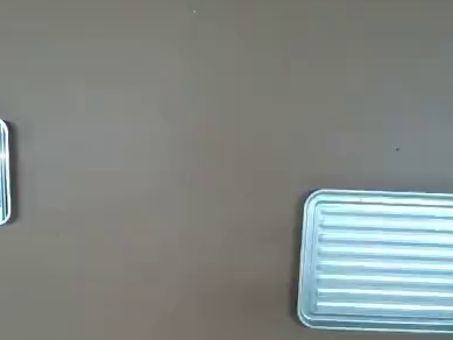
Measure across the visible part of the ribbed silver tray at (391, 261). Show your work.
Physical size ≈ 19.6 cm
Edge pixels: (390, 329), (396, 192)
Size in pixels = √((396 − 390)² + (329 − 192)²) = 137 px
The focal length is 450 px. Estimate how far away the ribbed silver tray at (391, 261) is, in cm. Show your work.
Depth = focal length × physical size / size in pixels = 450 × 19.6 / 137 = 64.4 cm
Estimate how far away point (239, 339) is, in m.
0.66
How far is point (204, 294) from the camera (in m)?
0.65
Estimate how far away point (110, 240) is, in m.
0.65
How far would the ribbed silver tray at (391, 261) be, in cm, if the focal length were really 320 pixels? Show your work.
Depth = focal length × physical size / size in pixels = 320 × 19.6 / 137 = 45.8 cm
